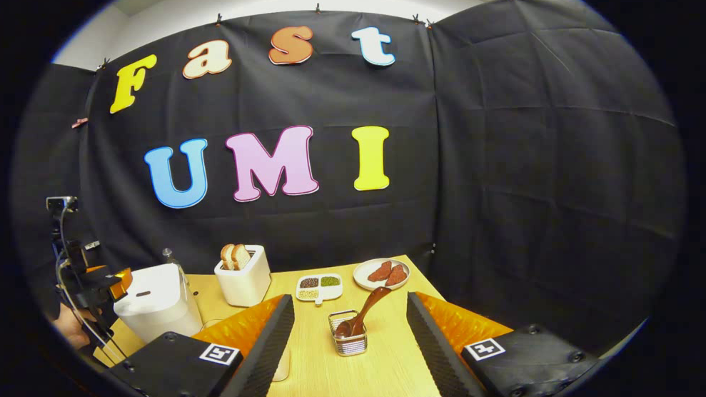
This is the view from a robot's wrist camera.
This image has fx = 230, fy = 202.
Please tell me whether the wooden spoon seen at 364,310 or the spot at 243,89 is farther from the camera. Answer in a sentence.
The spot at 243,89 is further.
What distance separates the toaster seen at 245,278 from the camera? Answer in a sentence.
I'd estimate 58.3 cm.
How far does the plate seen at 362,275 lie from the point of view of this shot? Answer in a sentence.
It's 76.0 cm away.
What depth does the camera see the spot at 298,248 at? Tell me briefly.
Looks like 94.7 cm.
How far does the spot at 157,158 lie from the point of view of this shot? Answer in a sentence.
It's roughly 72.4 cm from the lens.
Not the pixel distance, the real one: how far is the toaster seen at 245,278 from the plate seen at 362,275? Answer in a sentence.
I'd say 39.5 cm.
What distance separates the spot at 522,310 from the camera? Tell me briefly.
Looks like 60.3 cm.
